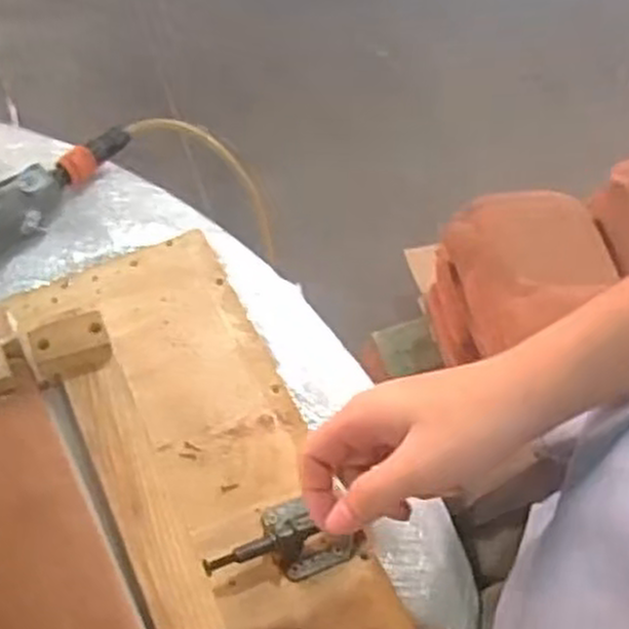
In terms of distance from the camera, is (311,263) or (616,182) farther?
(311,263)

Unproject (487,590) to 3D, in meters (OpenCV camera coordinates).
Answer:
(0.132, 0.210, 0.623)

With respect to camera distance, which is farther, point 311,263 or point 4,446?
point 311,263

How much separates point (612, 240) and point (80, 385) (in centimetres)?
95.2

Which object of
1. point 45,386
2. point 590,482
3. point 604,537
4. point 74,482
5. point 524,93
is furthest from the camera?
point 524,93

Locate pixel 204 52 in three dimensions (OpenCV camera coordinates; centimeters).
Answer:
(-27.4, -63.2, 208.5)

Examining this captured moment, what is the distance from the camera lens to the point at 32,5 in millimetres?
2036

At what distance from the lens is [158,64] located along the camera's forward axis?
209.6 cm

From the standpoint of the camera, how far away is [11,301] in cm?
66.9

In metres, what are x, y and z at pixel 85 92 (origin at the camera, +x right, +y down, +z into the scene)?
(-0.583, -0.559, 2.111)

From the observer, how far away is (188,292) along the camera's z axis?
690mm

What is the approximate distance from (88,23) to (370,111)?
2.370 feet

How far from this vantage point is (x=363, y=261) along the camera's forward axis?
1600 mm

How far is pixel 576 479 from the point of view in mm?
442

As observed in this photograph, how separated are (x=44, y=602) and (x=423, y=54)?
1.80 m

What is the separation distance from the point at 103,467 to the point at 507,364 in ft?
0.95

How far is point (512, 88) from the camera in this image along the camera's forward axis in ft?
6.74

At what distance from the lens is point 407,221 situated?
1.62m

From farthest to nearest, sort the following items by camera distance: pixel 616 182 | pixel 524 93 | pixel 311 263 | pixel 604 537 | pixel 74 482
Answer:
pixel 524 93 → pixel 311 263 → pixel 616 182 → pixel 74 482 → pixel 604 537

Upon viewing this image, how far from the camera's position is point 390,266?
63.27 inches

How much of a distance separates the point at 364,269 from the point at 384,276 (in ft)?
0.13

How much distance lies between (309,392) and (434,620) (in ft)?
0.67

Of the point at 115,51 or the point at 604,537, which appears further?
the point at 115,51
